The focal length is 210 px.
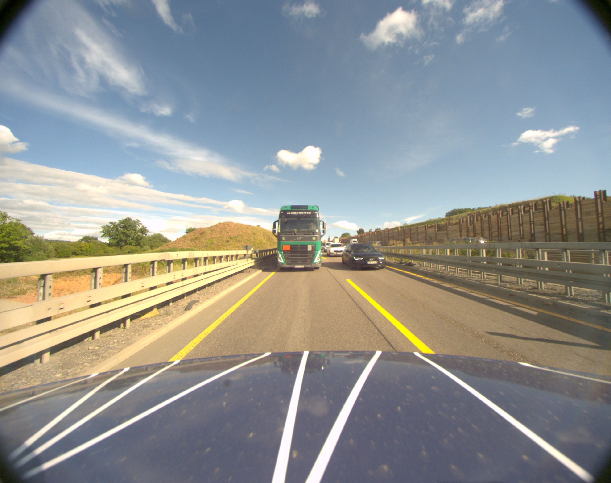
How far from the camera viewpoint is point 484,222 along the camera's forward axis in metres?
27.0

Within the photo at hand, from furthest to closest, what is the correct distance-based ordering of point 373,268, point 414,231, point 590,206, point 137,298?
point 414,231, point 590,206, point 373,268, point 137,298

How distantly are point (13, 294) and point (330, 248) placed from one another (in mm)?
21755

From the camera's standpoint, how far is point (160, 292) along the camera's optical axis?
4589 millimetres

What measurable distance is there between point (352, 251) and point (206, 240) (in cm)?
6877

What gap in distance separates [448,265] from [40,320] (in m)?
11.4

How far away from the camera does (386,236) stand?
59.7 metres

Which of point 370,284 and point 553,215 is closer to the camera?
point 370,284

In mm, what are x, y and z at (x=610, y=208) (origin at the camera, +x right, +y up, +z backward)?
(22286, 2590, -15742)

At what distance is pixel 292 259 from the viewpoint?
1139 cm

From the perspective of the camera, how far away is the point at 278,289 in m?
7.94

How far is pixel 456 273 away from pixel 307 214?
743 centimetres

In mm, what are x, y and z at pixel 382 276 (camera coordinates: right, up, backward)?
(3575, -1518, -10088)

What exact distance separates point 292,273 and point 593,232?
23.8m

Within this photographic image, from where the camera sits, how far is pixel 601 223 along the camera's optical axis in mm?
16277

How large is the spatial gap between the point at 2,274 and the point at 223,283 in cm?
4136

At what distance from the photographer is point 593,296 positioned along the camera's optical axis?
4447 millimetres

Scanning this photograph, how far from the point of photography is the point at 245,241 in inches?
2966

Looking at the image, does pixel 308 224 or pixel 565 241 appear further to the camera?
pixel 565 241

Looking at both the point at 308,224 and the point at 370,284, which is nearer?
the point at 370,284

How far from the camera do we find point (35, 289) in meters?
2.52

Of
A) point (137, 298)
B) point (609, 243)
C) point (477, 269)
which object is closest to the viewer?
point (137, 298)

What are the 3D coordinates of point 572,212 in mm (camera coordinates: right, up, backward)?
(22313, 2644, -17997)
